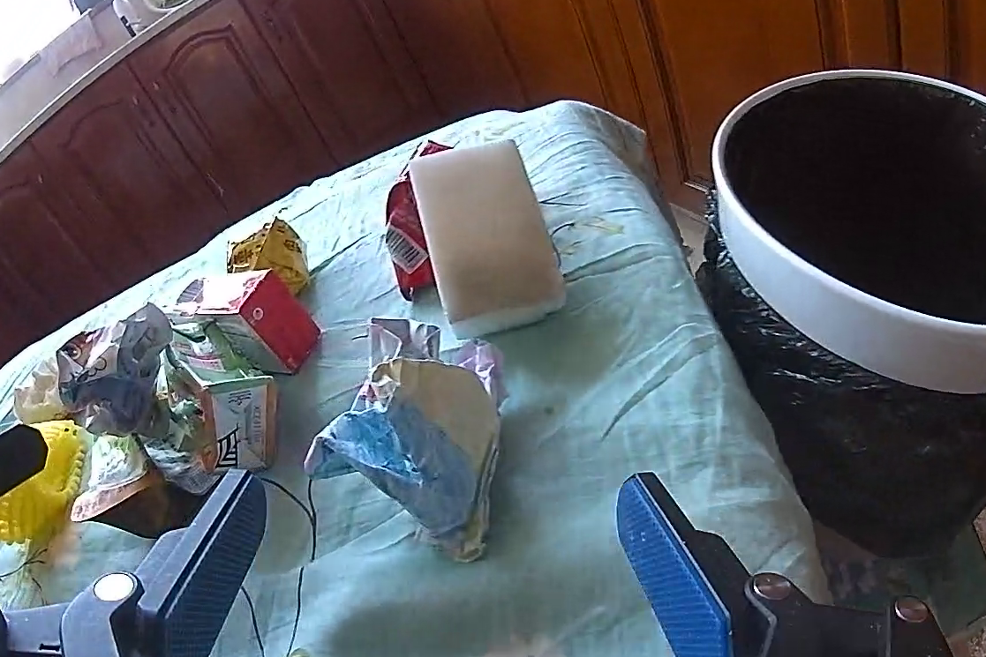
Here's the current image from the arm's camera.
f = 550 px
Two claims: the yellow wrapper is to the left of the white block @ (488,247), or the yellow wrapper is to the right of the white block @ (488,247), from the camera's view. Which direction appears in the false claim: right or left?
[a] right [b] left
a
If the right half of the photo were blacked out, could you still see the yellow wrapper?
[a] no [b] yes
b
